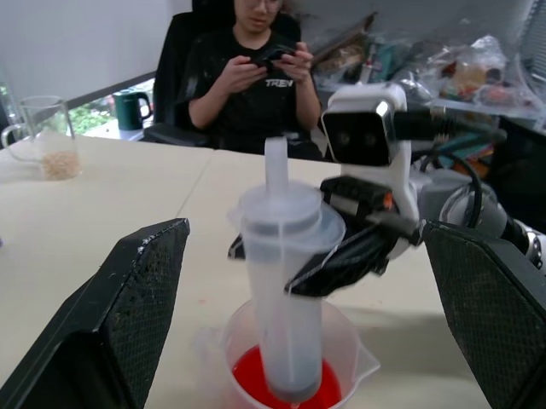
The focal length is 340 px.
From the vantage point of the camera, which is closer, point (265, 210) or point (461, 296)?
point (461, 296)

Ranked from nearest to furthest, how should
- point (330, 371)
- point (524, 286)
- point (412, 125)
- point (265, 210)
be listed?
point (524, 286)
point (265, 210)
point (412, 125)
point (330, 371)

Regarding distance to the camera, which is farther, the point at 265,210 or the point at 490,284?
the point at 265,210

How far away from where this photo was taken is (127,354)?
0.063m

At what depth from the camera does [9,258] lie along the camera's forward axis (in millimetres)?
386

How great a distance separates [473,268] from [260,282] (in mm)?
113

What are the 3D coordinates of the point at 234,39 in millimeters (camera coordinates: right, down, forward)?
(-126, -530, 1063)

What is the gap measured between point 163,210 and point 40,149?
0.252m

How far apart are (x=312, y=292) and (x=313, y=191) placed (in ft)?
0.165

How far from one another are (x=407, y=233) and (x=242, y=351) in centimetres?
15.5

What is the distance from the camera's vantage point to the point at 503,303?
0.066 metres

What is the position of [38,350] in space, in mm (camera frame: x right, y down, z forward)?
(-38, 23, 53)

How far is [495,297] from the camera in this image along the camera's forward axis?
0.069 metres

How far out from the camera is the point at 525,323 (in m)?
0.061

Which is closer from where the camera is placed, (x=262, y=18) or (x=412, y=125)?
(x=412, y=125)

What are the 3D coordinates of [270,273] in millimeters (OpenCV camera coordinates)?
(-2, 34, 166)

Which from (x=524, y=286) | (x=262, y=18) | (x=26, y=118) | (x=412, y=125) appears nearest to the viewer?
(x=524, y=286)

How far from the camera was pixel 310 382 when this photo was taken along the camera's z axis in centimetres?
22.1

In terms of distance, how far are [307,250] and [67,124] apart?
1.864 feet

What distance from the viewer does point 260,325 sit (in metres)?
0.200

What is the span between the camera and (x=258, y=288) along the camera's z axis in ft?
0.583

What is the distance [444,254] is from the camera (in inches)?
3.51

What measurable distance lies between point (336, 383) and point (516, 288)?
0.219 metres
